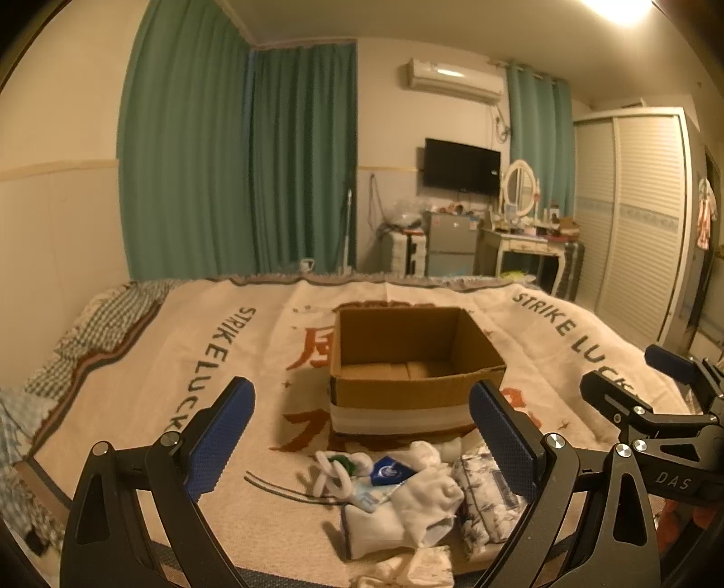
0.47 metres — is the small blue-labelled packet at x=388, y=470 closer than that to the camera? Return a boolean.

true

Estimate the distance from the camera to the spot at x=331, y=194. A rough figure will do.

approximately 2.3 metres

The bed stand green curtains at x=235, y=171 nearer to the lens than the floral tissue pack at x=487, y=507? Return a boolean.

false

